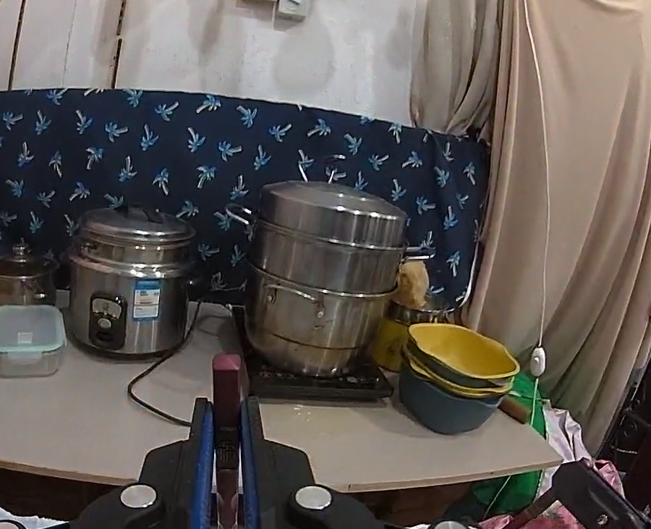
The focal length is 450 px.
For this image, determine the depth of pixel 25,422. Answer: 20.2 in.
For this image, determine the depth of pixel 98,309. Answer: 27.9 in.
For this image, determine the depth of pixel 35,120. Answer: 32.7 in.
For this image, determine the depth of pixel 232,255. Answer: 42.8 in.
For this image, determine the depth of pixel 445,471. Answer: 26.3 in.
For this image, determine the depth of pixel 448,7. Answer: 42.1 in.
